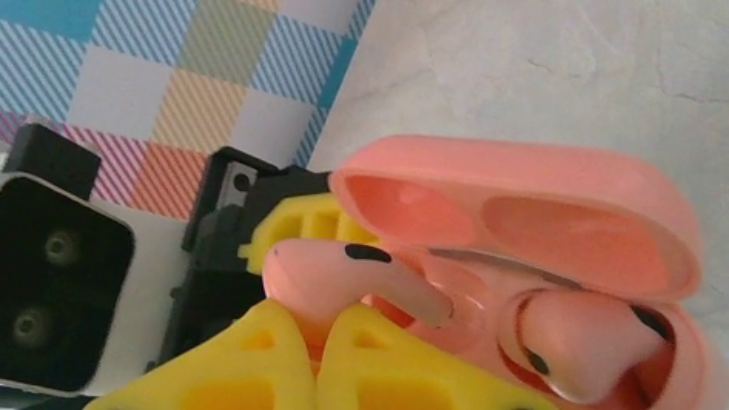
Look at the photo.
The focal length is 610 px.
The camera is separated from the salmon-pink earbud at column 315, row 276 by 3 inches.
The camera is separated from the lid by 3 inches.
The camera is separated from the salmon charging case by 4 inches.
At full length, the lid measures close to 2 inches.
